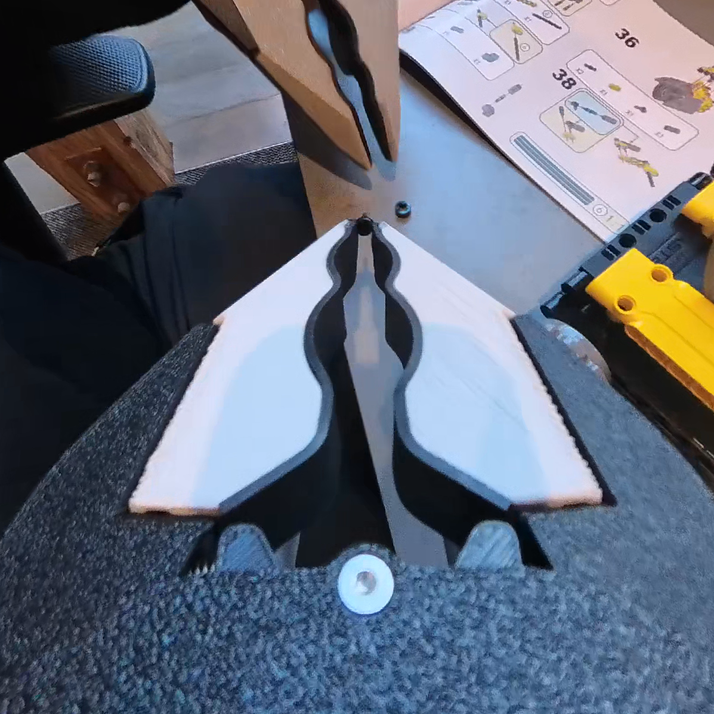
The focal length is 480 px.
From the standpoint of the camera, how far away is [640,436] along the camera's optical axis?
0.075m

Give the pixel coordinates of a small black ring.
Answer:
(404, 208)

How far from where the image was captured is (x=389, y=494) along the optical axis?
18.4cm

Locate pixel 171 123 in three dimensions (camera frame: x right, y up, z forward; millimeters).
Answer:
(-475, 606, 1168)

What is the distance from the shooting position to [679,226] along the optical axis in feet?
0.537

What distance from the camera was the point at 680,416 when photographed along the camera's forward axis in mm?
155

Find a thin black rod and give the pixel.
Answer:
(365, 226)

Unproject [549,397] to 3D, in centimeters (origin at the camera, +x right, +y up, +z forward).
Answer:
(3.2, -0.6, 8.1)

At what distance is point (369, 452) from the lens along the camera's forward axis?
20.0 cm

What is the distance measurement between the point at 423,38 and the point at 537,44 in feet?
0.195

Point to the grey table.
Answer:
[466,262]

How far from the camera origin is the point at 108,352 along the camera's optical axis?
0.265 meters

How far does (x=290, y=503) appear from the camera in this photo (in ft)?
0.242

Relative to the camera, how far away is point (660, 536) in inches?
2.51

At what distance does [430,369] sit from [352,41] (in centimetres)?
16.2

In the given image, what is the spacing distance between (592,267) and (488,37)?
0.486ft

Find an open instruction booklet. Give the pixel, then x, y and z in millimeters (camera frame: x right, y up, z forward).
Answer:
(603,88), at (125, 136, 219)

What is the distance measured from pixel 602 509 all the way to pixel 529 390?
0.021 meters
